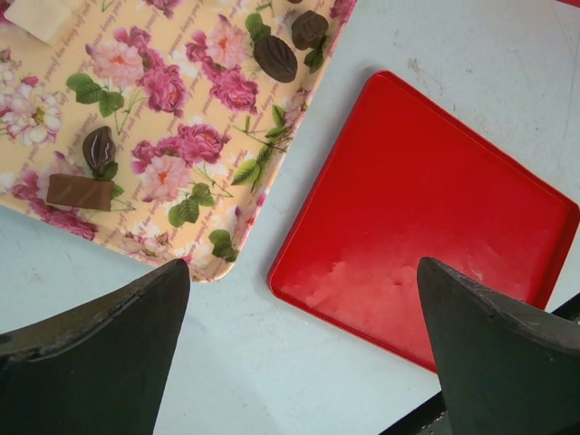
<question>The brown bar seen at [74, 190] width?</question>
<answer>Roughly 0.8 inches.</answer>
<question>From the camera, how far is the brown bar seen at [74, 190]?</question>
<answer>It's about 9.8 inches away.</answer>
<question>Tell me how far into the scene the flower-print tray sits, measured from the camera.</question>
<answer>I'd estimate 10.6 inches.</answer>
